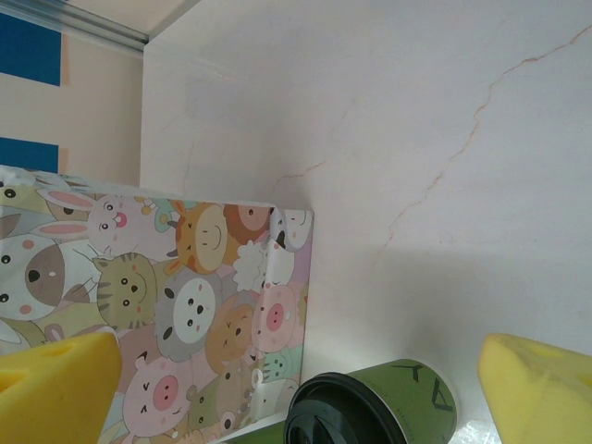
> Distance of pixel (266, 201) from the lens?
about 43.5 centimeters
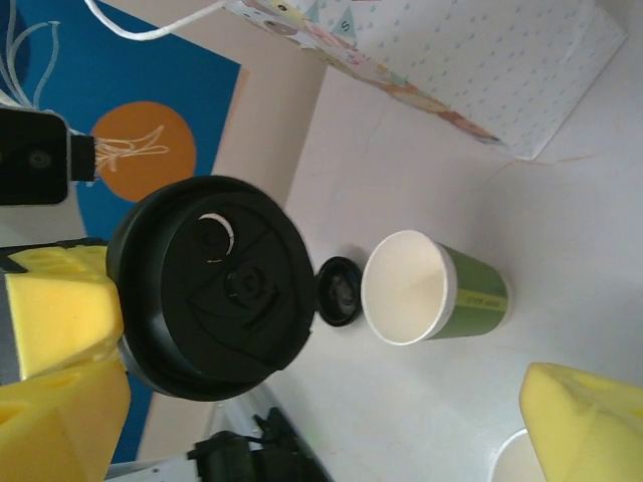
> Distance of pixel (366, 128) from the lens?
about 55.7 centimeters
